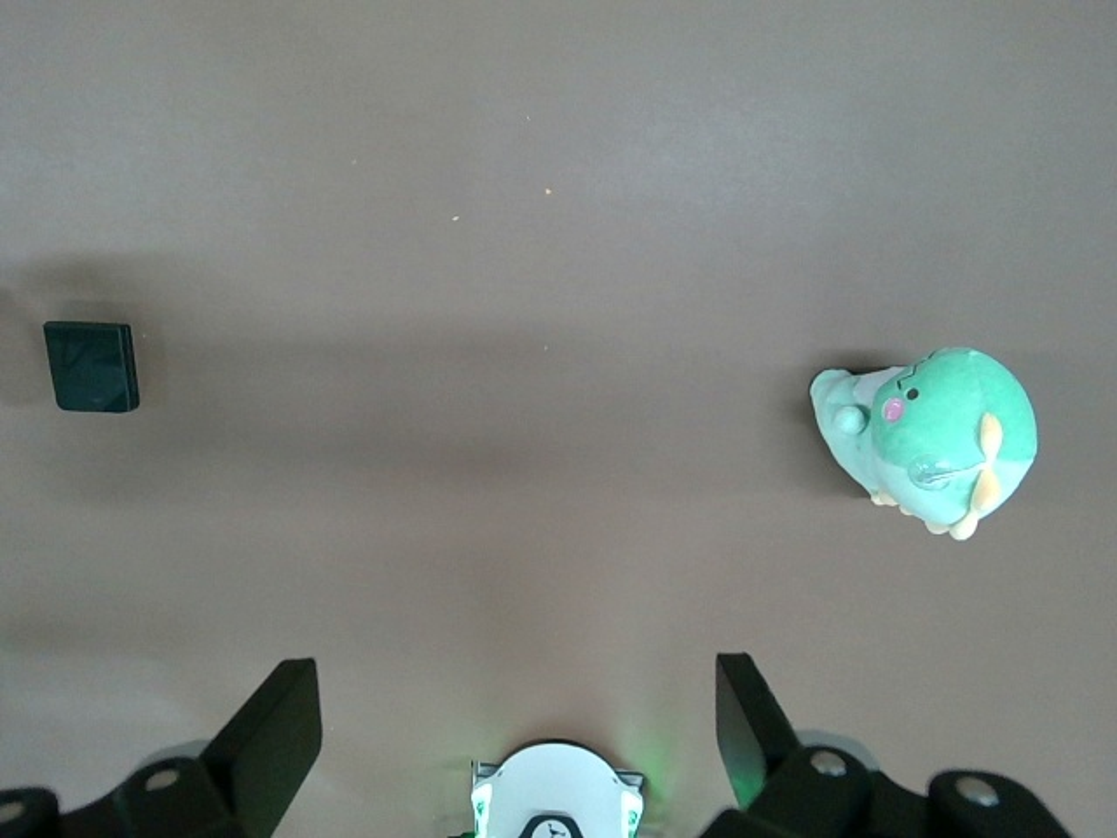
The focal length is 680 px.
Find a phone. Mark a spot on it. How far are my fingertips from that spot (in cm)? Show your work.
Where the fingertips would meet: at (518, 667), depth ≈ 16.4 cm
Phone: at (93, 365), depth ≈ 62.3 cm
Ahead = object depth - fingertip depth = 62.3 - 16.4 = 45.9 cm
Right of the fingertips ≈ -42.6 cm
Down from the fingertips ≈ -11.2 cm
Straight-line distance = √(ahead² + right² + down²) = √(45.9² + (-42.6)² + (-11.2)²) = 63.6 cm
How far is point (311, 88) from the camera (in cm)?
56.6
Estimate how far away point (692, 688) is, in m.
0.710
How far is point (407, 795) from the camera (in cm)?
76.8
